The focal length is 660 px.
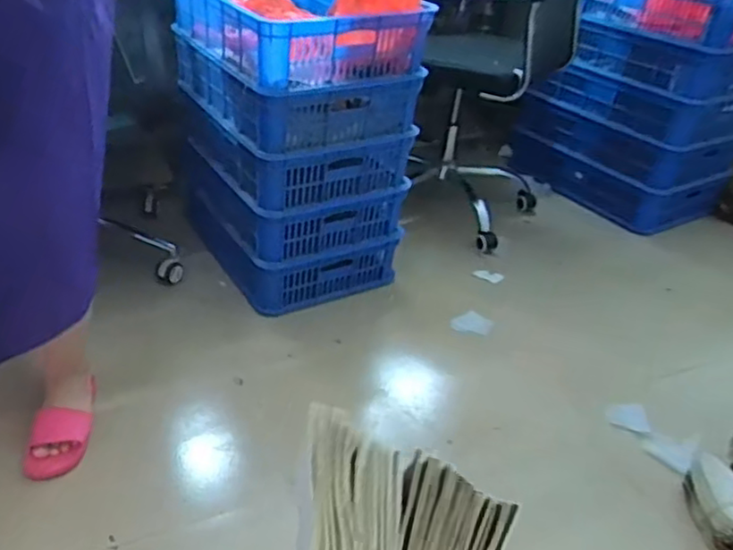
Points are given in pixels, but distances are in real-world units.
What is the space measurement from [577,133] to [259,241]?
1.274 meters

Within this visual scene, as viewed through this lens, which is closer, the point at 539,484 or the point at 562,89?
the point at 539,484

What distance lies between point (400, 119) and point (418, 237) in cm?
54.2

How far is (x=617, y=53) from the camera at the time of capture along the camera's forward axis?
207.6 centimetres

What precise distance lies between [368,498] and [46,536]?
839mm

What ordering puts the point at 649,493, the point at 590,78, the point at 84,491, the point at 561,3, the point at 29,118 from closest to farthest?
the point at 29,118 < the point at 84,491 < the point at 649,493 < the point at 561,3 < the point at 590,78

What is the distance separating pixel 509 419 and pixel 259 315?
62.7 centimetres

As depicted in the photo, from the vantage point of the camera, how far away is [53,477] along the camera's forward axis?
3.618 ft

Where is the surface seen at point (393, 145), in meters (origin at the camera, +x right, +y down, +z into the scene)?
(0.058, -0.297, 1.511)

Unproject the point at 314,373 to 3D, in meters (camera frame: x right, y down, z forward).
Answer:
(-0.119, 0.217, 1.453)

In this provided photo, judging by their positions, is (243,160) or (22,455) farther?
(243,160)

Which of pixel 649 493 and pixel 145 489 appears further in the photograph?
pixel 649 493

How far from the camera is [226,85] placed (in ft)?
4.699

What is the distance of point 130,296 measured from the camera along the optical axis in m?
1.518

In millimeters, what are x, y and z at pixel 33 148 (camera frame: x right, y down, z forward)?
(-448, -170, 833)

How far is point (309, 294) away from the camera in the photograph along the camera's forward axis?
161.0cm

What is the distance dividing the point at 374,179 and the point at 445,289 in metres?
0.414

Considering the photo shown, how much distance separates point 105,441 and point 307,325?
0.541m

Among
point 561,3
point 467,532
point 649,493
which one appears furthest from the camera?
point 561,3

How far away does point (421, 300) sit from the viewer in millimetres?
1705

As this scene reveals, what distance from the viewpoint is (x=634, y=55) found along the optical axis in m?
2.035

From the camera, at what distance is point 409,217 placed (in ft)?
6.622

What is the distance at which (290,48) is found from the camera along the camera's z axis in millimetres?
1248
